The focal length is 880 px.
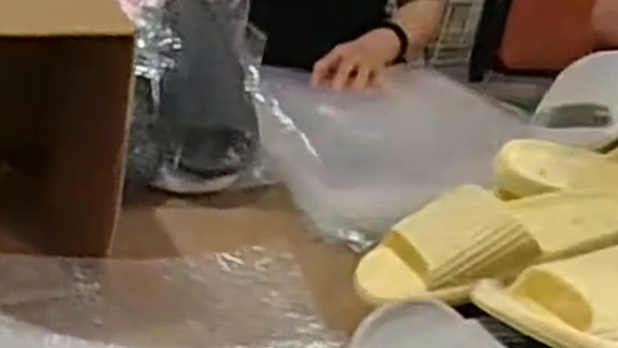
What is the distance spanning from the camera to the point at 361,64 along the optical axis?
1331mm

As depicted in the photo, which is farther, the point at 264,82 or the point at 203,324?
the point at 264,82

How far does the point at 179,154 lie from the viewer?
93.8 centimetres

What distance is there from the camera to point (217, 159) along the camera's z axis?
0.95 meters

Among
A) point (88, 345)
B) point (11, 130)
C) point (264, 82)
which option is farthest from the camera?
point (264, 82)

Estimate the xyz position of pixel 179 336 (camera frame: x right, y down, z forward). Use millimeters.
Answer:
(-96, 121, 646)

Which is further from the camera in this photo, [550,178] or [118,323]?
[550,178]

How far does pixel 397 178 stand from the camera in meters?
1.05

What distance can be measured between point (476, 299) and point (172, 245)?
0.34 metres

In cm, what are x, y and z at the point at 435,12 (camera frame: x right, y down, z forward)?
(21.2, -27.4, 159.1)

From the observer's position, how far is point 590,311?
62.0 cm

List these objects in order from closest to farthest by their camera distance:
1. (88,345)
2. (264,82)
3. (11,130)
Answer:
(88,345) → (11,130) → (264,82)

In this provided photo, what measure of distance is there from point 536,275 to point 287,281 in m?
0.19

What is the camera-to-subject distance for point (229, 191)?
961 millimetres

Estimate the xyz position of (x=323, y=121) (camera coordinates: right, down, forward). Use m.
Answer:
(0.016, -0.065, 1.141)

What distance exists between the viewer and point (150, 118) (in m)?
0.93

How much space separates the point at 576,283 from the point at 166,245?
40.1 centimetres

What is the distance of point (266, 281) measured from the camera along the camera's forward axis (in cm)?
70.8

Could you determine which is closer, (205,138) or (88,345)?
(88,345)

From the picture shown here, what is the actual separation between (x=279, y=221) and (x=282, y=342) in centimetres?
29.3

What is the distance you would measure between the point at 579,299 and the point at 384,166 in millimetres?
470

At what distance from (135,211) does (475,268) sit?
1.215ft

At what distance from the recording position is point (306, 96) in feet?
3.99
